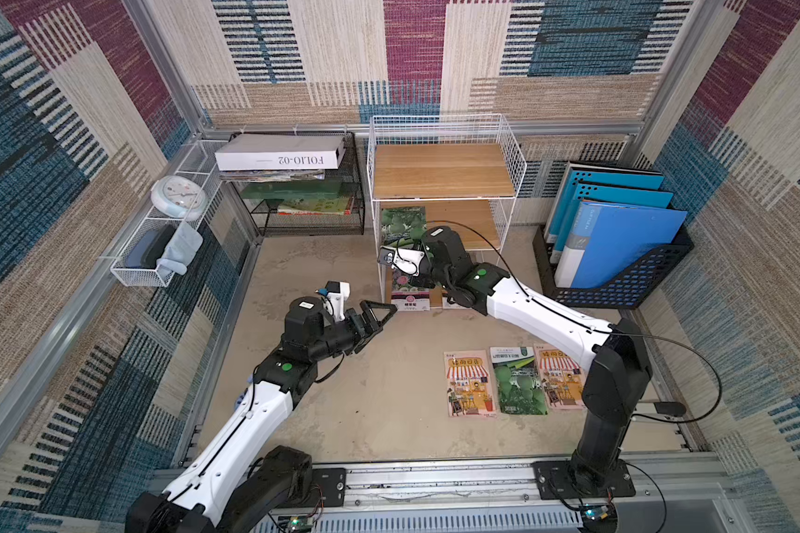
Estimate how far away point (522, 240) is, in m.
1.205
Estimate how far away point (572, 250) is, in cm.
91.6
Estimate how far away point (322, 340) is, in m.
0.645
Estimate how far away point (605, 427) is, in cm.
54.6
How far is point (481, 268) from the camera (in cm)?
62.9
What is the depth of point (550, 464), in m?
0.771
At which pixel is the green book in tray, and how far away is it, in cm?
(294, 190), 97.1 cm
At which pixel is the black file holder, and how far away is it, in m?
(623, 291), 0.958 m
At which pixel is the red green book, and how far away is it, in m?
(318, 205), 1.023 m
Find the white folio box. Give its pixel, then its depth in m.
(328, 150), 0.803 m
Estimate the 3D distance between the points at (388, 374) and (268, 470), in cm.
36.0
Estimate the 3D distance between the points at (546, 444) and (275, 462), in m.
0.581
